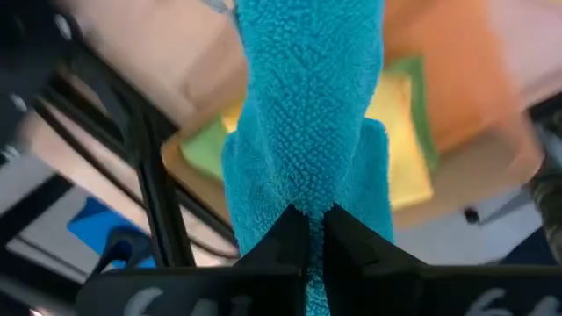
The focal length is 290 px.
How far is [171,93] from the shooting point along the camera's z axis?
0.28m

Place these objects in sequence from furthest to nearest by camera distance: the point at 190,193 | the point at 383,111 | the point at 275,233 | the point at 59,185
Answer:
the point at 59,185 > the point at 190,193 > the point at 383,111 > the point at 275,233

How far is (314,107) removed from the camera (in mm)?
90

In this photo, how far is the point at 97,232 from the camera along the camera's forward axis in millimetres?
1458

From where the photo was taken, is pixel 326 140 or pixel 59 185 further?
pixel 59 185

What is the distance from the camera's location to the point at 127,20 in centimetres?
24.7

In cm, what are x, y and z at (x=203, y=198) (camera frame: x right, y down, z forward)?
(-7.7, 3.6, 27.3)

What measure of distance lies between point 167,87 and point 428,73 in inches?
9.51

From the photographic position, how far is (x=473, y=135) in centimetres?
26.5

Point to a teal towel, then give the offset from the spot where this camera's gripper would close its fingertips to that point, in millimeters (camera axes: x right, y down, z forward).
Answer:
(307, 105), offset (-3, -37, -19)

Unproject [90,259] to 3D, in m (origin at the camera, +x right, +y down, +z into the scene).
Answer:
(-1.160, 0.591, 1.693)

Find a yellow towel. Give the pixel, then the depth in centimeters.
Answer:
(406, 132), 23.1 centimeters

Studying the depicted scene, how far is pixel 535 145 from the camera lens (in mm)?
211

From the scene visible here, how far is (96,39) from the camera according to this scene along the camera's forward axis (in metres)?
0.26

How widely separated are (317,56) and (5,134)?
36.1 centimetres

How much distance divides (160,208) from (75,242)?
180.2 centimetres

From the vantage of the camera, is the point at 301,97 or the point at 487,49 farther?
the point at 487,49

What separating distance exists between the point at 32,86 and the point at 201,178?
0.575 feet

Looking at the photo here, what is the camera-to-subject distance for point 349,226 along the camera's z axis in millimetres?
78
